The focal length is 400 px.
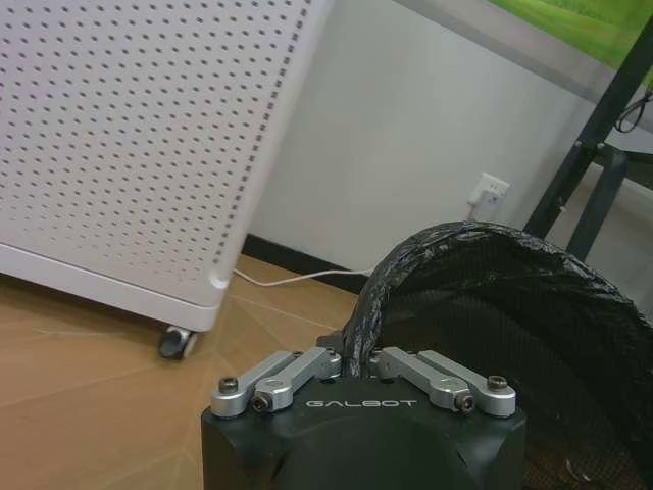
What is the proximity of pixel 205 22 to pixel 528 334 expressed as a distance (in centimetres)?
45.4

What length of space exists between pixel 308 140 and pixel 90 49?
569 mm

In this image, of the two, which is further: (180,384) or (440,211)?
(440,211)

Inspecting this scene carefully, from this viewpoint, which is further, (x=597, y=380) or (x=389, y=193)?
(x=389, y=193)

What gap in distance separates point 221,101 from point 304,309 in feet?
1.780

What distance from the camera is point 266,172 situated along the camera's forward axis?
1.761 ft

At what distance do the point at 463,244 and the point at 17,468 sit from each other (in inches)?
18.12

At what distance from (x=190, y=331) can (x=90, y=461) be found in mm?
208

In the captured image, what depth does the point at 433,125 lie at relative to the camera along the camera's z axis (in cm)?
98.2

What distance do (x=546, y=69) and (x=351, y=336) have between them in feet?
3.375

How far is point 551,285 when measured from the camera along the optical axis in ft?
0.850

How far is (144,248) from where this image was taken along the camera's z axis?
0.539m

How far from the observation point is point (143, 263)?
547mm

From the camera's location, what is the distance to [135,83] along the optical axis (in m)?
0.466

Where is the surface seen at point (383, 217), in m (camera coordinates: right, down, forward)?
(0.146, -0.088, 1.058)

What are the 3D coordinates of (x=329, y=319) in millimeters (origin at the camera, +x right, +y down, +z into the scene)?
(4, 156, 931)

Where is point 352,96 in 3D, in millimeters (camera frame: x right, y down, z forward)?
(59, -365, 944)

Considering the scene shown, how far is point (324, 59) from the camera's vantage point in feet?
2.982

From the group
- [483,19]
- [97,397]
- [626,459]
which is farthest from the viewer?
[483,19]

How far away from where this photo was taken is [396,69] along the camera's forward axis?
0.930 metres

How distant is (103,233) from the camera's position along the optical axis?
0.527m

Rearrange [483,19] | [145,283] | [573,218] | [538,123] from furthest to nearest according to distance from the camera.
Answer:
[573,218] → [538,123] → [483,19] → [145,283]

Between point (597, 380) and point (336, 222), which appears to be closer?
point (597, 380)
